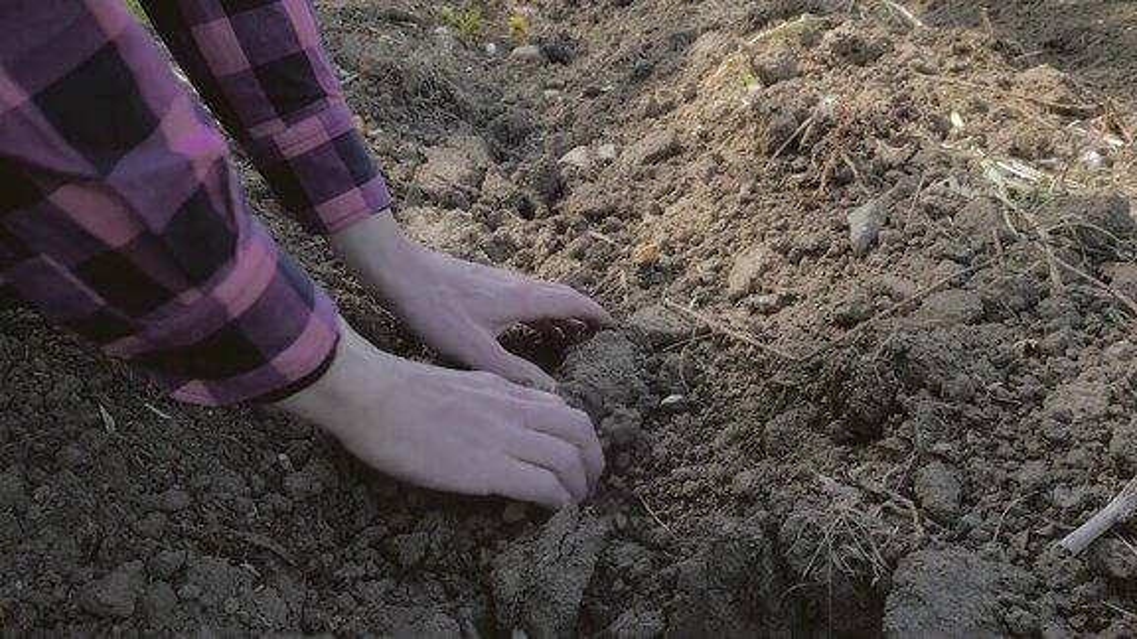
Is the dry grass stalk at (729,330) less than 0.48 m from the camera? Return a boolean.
False

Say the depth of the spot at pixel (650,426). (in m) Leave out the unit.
0.916

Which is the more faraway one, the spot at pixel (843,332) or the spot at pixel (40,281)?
spot at pixel (843,332)

